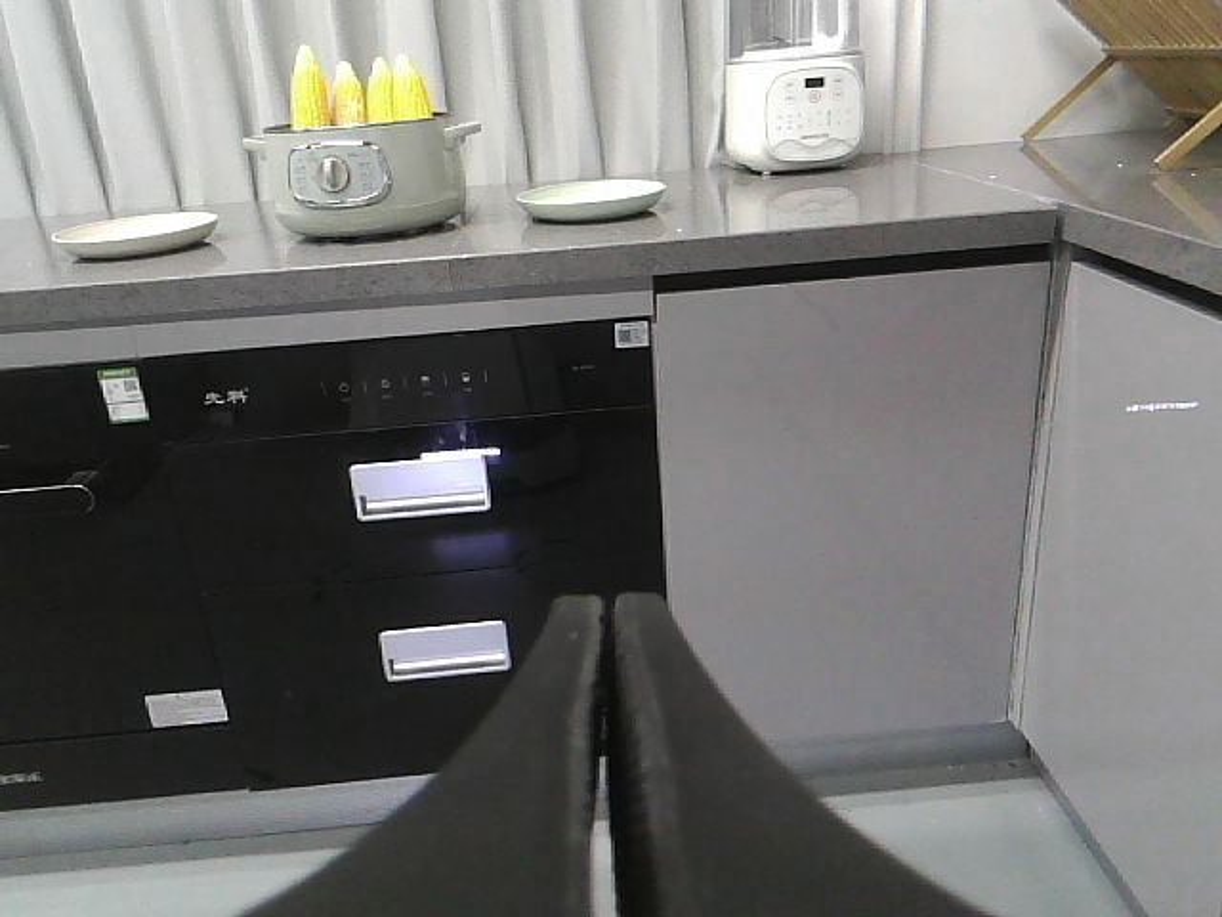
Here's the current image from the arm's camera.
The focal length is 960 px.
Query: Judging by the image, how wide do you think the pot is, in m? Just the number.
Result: 0.12
